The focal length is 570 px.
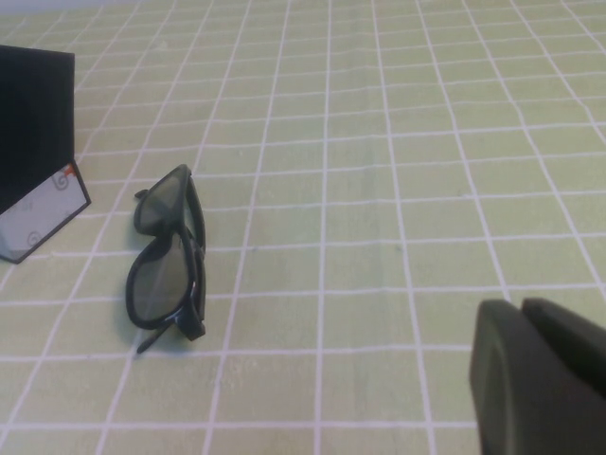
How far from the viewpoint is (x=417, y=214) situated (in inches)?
14.69

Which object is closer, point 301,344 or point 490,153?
point 301,344

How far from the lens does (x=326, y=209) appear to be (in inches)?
15.24

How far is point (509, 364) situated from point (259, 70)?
1.715 ft

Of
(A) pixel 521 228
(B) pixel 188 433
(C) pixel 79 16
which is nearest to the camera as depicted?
(B) pixel 188 433

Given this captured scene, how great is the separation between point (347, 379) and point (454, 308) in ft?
0.240

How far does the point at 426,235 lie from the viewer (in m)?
0.356

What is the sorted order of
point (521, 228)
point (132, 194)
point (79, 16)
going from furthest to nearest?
point (79, 16) → point (132, 194) → point (521, 228)

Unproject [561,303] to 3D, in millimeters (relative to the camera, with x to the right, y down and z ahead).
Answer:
(137, 34, 305)

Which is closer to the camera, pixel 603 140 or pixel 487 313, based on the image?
pixel 487 313

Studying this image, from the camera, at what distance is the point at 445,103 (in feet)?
1.580

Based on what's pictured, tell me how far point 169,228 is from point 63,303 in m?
0.075

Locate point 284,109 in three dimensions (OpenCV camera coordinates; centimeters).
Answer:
(-1.5, -11.5, 50.5)

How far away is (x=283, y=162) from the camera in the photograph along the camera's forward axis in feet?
1.434

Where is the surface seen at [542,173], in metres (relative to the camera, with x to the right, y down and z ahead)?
(0.164, -0.045, 0.393)

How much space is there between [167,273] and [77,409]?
88 mm

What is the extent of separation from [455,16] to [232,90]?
265 millimetres

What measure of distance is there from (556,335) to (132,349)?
9.94 inches

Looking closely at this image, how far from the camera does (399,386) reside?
0.900 ft

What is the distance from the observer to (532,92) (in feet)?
1.575

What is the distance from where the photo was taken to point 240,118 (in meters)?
0.499

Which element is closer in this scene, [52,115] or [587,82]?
[52,115]

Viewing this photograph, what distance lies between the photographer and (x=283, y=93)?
20.80 inches
